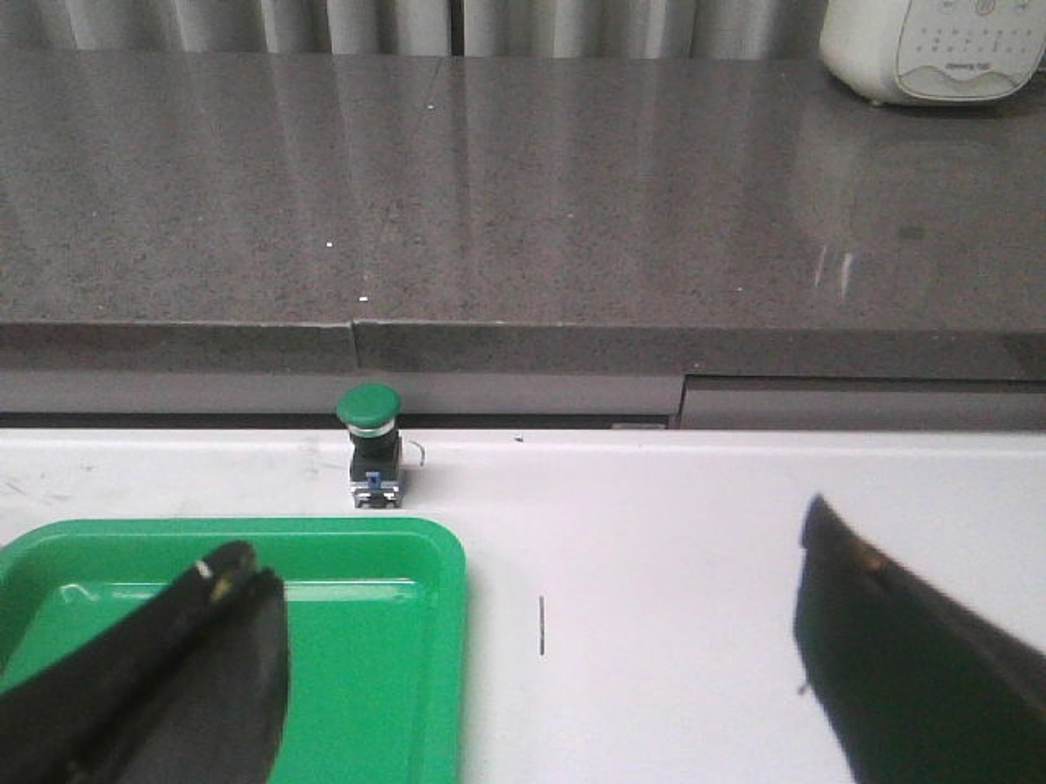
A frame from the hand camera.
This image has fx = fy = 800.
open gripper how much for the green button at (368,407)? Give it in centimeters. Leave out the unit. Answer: 3.7
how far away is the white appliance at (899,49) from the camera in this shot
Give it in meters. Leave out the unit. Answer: 0.817
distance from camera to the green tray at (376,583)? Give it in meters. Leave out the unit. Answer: 0.470
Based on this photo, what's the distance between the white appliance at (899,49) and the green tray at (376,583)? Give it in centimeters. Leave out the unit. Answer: 73.4
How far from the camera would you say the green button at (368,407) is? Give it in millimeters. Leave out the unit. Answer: 487
